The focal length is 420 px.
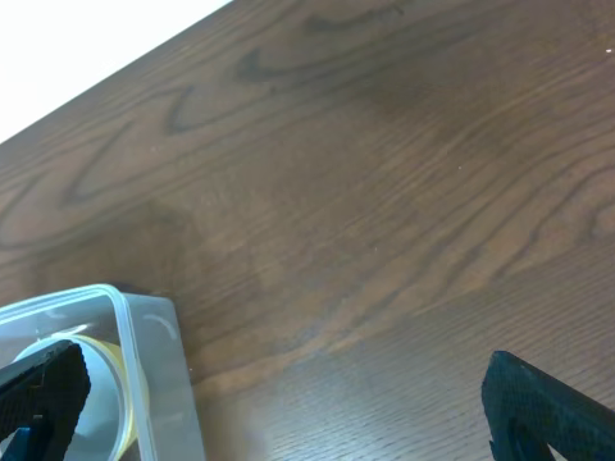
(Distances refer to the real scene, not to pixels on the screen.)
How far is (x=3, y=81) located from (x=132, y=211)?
0.605ft

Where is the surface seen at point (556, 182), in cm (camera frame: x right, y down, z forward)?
(18.9, -3.7, 32.8)

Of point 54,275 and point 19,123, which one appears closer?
point 54,275

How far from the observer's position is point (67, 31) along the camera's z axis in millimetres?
373

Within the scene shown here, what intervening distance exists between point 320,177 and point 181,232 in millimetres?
141

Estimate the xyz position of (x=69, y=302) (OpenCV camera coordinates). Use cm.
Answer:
(-17.5, 5.3, 29.3)

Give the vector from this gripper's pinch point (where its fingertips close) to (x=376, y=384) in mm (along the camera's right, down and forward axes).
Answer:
(60, 87, 237)

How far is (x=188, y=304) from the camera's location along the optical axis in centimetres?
37.5

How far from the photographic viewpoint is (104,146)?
1.382ft

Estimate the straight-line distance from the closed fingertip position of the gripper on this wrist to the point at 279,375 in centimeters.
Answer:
26.9

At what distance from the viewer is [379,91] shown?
0.369 m

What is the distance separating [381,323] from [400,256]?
0.056 metres

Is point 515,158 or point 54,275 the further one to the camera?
point 54,275

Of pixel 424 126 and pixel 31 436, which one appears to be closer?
pixel 31 436

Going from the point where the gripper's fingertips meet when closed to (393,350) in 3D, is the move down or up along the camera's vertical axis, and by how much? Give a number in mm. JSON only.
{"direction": "down", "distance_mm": 60}

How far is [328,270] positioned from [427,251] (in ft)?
0.266

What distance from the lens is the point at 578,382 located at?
305mm

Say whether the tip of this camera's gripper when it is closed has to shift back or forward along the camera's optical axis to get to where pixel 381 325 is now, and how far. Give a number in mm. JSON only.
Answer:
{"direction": "forward", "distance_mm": 244}

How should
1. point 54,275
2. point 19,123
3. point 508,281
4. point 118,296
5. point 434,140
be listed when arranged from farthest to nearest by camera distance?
point 19,123 > point 54,275 > point 434,140 > point 508,281 > point 118,296

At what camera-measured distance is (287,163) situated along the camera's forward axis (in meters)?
0.376

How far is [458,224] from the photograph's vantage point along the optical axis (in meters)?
0.338

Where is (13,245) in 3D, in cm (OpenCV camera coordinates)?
(-31.9, 1.6, 42.7)

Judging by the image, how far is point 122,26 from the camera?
15.42 inches

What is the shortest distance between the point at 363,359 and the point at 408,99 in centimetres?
22.1

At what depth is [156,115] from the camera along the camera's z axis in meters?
0.413

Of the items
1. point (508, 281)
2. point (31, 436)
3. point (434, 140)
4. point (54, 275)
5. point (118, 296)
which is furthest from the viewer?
point (54, 275)

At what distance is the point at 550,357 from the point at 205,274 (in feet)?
0.923
